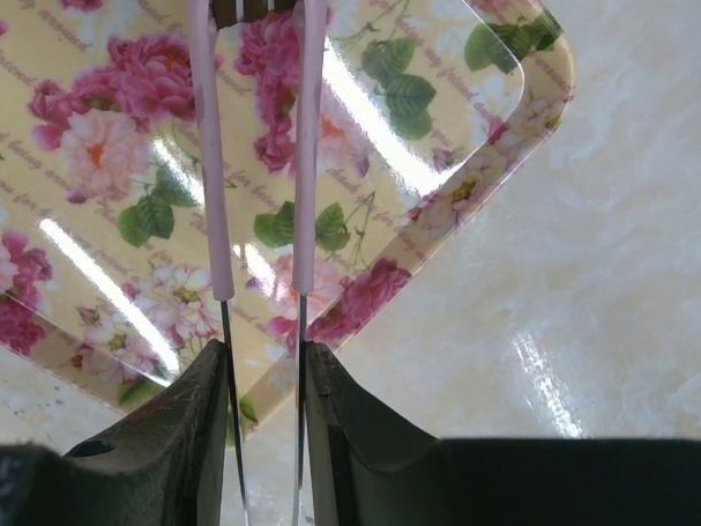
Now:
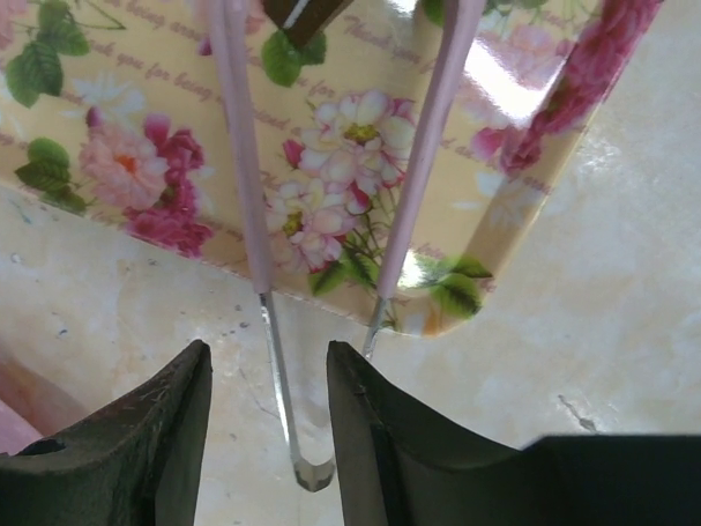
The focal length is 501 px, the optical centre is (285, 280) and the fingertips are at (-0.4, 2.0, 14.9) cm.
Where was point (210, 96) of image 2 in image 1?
[68, 233]
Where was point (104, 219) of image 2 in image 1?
out of view
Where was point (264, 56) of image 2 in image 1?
[121, 219]
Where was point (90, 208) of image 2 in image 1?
out of view
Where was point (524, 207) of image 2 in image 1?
[291, 383]
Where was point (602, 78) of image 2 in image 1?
[358, 318]
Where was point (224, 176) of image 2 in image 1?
[67, 292]
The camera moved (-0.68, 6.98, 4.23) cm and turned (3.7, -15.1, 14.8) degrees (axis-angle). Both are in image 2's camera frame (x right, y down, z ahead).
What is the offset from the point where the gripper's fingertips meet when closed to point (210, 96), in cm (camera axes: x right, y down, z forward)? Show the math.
In image 1: (68, 233)
Lens distortion: small
Corrected for the turn = (68, 233) rotated by (-3.7, 15.1, -14.8) degrees = (210, 304)
Disparity in y = 304 - 96 = 208 px
Pixels from centre = 304 - 280 = 24 px
Depth = (focal length * move down - pixels from centre * move ahead) / disparity = (501 * 6.98 - 24 * 4.23) / 208 = (3496.98 - 101.52) / 208 = 3395.46 / 208 = 16.3 cm
Right of the camera = (x - centre x) * depth / focal length = (210 - 285) * 16.3 / 501 = -2.4 cm
Down from the camera = (y - centre y) * depth / focal length = (96 - 280) * 16.3 / 501 = -6.0 cm
From the fingertips = (right, down, depth) - fingertips = (-2.4, -6.0, 16.3) - (-0.4, 2.0, 14.9) = (-2.0, -8.0, 1.4) cm
Between the fingers? no
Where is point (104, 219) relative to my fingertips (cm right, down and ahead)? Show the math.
In image 1: out of view, so can't triangulate
Estimated depth ≈ 17.0 cm
Right of the camera = (x - centre x) * depth / focal length = (104 - 285) * 17.0 / 501 = -6.1 cm
Down from the camera = (y - centre y) * depth / focal length = (219 - 280) * 17.0 / 501 = -2.1 cm
From the fingertips = (right, down, depth) - fingertips = (-6.1, -2.1, 17.0) - (-0.4, 2.0, 14.9) = (-5.7, -4.1, 2.1) cm
Between the fingers? no
